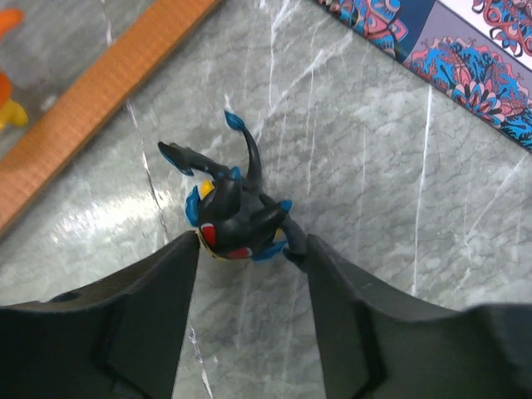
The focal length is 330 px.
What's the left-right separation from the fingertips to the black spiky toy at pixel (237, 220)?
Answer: 0.6 cm left.
